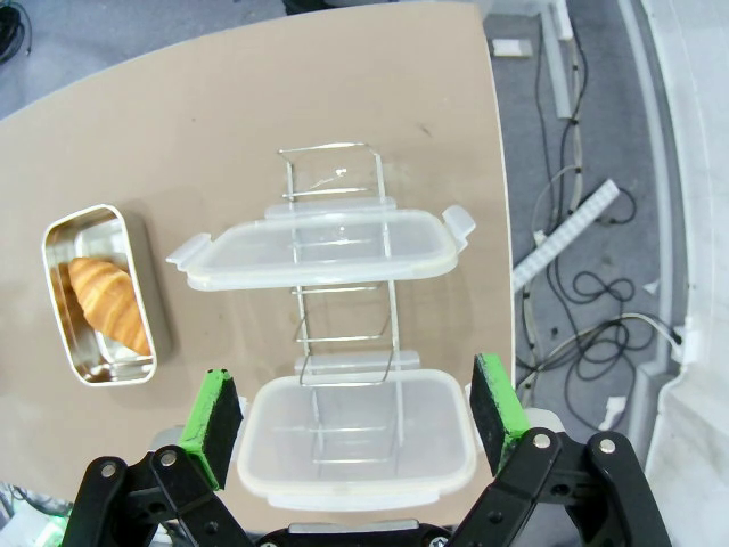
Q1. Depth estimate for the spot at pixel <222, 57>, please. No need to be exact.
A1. 37 cm

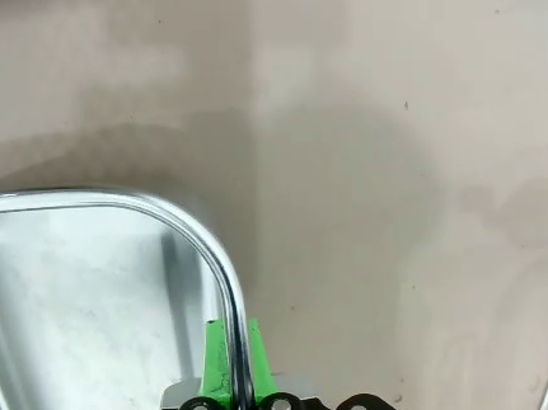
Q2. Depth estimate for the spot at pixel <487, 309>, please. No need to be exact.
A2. 18 cm

